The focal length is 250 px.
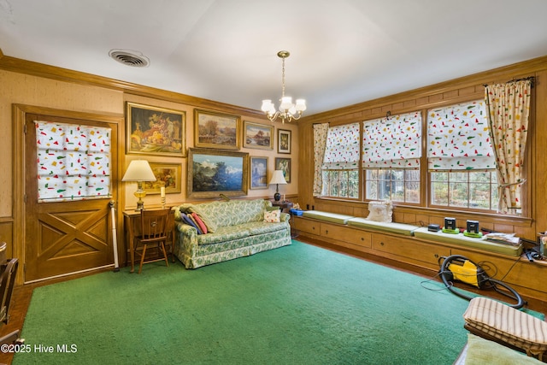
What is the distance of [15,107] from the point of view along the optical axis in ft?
10.3

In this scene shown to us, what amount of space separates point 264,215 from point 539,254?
3.92 meters

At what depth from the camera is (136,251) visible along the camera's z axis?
394 cm

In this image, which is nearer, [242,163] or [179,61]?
[179,61]

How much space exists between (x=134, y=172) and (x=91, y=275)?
1.54 metres

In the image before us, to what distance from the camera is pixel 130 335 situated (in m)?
2.17

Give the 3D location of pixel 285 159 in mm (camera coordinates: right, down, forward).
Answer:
(307, -571, 6180)

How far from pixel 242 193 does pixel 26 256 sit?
3.35 m

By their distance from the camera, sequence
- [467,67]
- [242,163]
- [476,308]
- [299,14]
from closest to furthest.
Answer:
[476,308], [299,14], [467,67], [242,163]

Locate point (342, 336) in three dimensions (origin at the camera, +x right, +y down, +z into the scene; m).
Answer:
(0.60, 1.33, 2.16)

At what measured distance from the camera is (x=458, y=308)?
2633 millimetres

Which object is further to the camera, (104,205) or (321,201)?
(321,201)

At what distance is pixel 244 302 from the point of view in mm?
2734

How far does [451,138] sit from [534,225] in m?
1.54

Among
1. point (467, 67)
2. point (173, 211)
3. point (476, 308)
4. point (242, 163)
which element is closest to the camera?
point (476, 308)

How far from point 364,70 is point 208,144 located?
2.98m

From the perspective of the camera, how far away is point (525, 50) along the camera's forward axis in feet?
9.48

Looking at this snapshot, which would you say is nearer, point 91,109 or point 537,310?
point 537,310

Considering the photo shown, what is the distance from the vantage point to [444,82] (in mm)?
3873

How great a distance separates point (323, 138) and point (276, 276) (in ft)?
11.4

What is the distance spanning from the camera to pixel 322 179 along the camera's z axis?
5.89 meters

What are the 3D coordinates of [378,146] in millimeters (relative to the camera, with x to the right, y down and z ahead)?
(2030, -696, 4844)

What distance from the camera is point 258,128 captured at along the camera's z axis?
18.4ft
